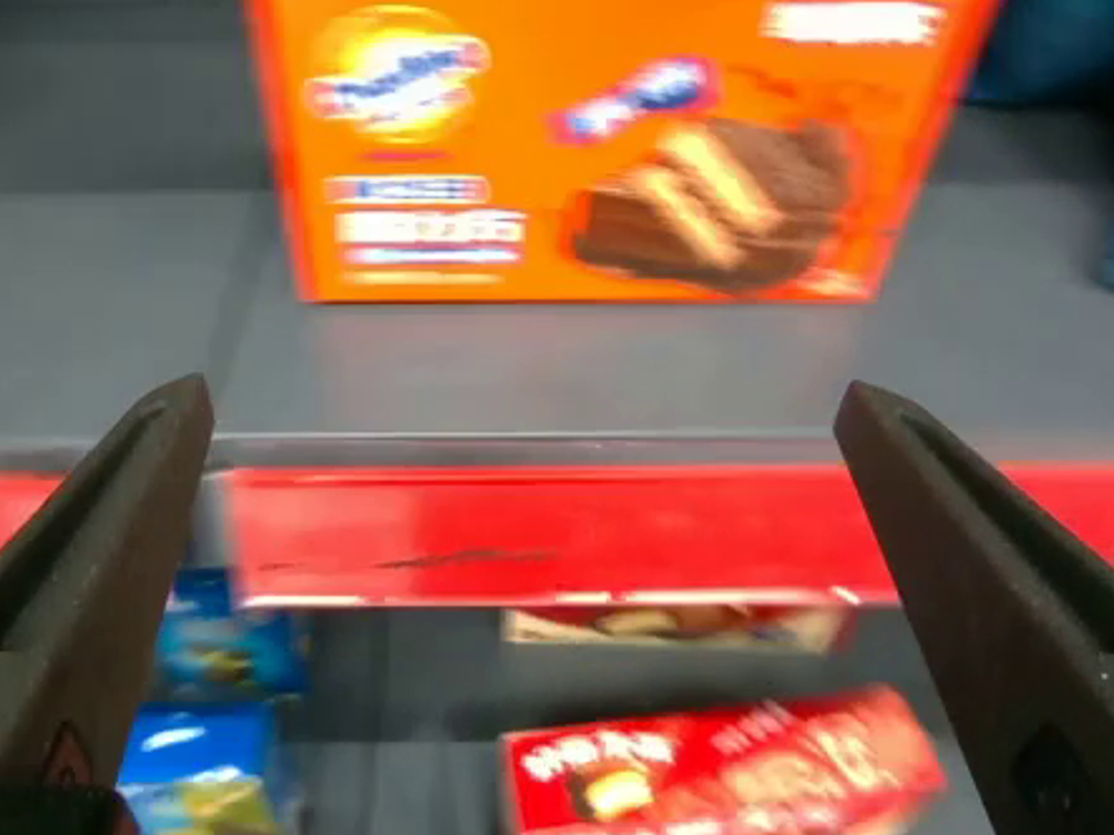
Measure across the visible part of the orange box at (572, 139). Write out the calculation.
True size ≈ 18.1 cm
Opposite edges: (275, 139), (936, 139)
Size in pixels = 936 - 275 = 661 px
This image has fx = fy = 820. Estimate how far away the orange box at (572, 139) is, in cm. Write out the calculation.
Depth = focal length * true size / size in pixels = 820 * 18.1 / 661 = 22.5 cm
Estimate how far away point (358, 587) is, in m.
0.238
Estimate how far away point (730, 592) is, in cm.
24.1
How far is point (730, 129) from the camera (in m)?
0.221
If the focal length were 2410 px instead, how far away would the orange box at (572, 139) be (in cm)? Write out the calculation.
Depth = focal length * true size / size in pixels = 2410 * 18.1 / 661 = 66.0 cm
